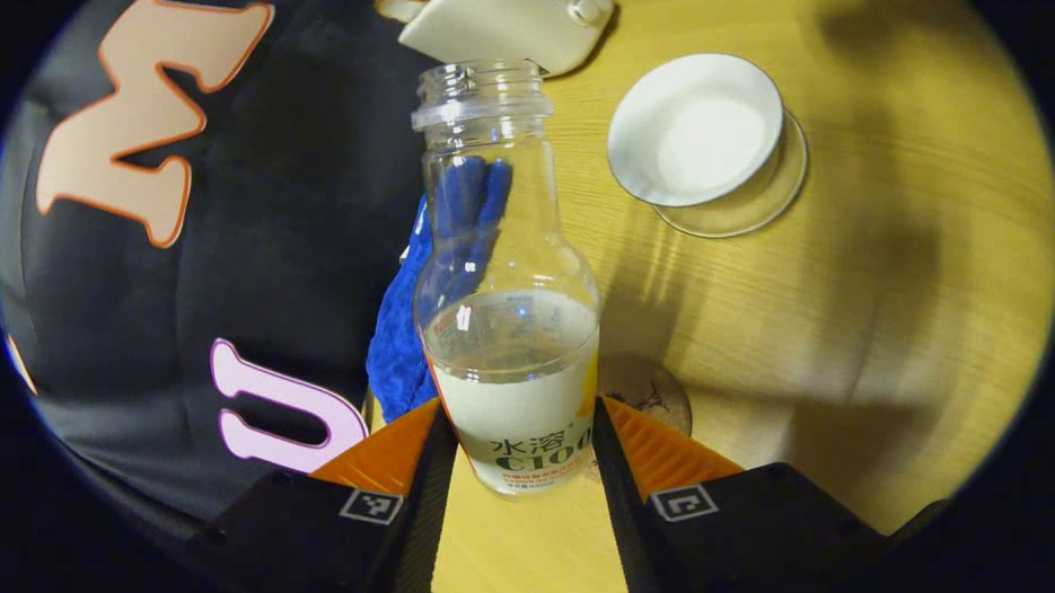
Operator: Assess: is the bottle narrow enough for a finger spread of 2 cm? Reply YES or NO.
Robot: NO
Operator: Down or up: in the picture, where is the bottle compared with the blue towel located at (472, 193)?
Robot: down
